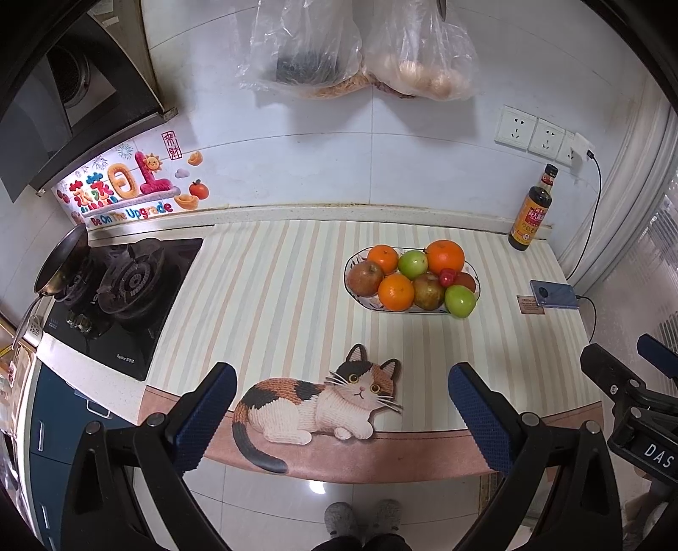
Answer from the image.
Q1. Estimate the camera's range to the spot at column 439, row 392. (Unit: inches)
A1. 15.4in.

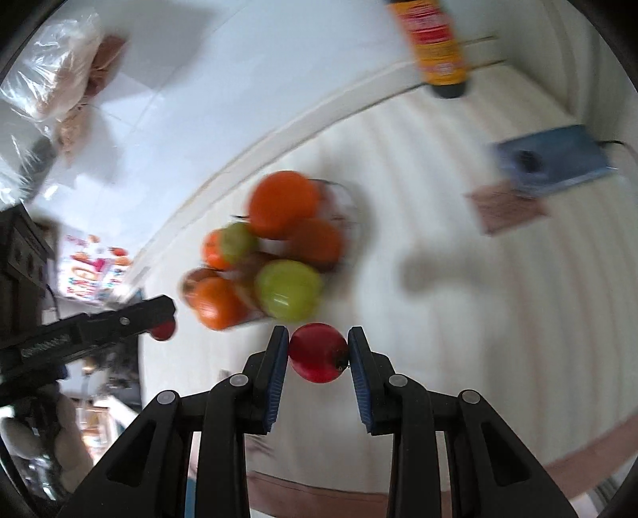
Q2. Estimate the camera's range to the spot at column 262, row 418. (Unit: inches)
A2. 2.6in.

